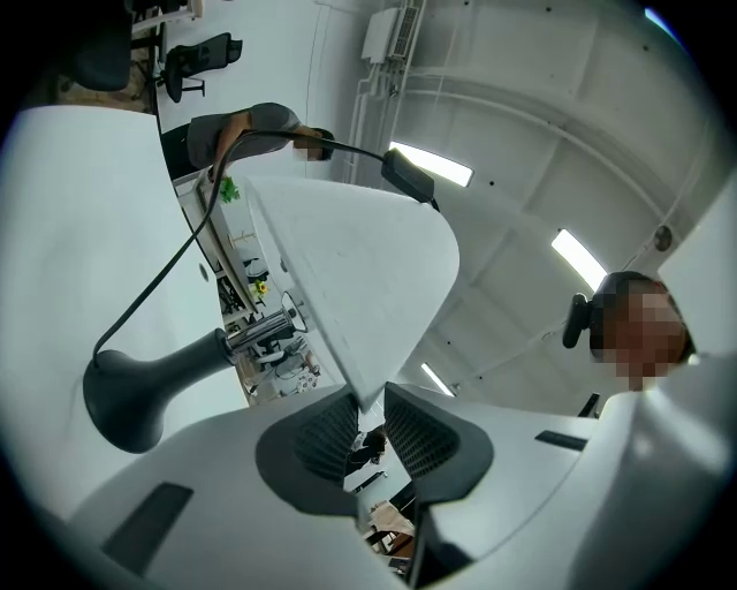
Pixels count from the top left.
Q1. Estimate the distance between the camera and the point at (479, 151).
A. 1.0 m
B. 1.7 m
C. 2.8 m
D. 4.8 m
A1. B

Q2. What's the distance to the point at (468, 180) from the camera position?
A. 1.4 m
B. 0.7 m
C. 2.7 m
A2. A

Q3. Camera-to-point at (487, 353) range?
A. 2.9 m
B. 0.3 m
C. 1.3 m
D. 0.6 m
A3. A

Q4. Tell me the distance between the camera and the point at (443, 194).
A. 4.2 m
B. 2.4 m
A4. B

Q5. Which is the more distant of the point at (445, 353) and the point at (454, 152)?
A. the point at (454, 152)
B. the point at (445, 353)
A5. B

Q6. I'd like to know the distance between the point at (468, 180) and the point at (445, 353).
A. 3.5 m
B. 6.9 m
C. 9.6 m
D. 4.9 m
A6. A

